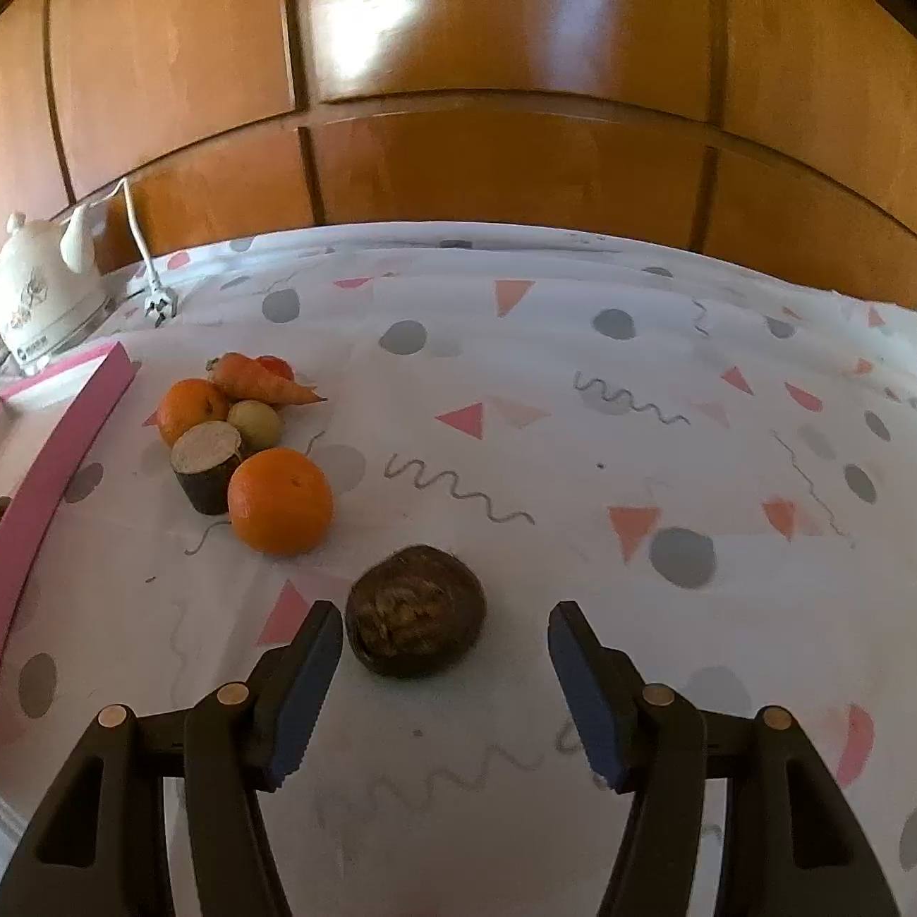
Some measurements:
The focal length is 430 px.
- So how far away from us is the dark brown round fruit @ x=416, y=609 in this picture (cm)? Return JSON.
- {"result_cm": 12.2}
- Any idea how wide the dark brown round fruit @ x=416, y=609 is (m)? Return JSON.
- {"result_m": 0.043}
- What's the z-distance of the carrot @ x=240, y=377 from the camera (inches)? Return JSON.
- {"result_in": 7.4}
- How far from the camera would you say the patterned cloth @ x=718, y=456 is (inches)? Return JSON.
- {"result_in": 7.3}
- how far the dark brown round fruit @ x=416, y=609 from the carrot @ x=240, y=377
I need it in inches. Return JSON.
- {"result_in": 5.6}
